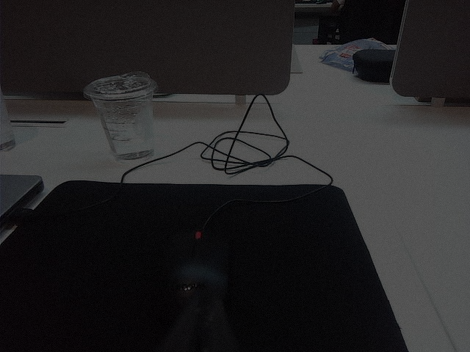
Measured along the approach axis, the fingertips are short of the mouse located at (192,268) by 12.1 cm.
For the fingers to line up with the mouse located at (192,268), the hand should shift 3.0 cm to the left.
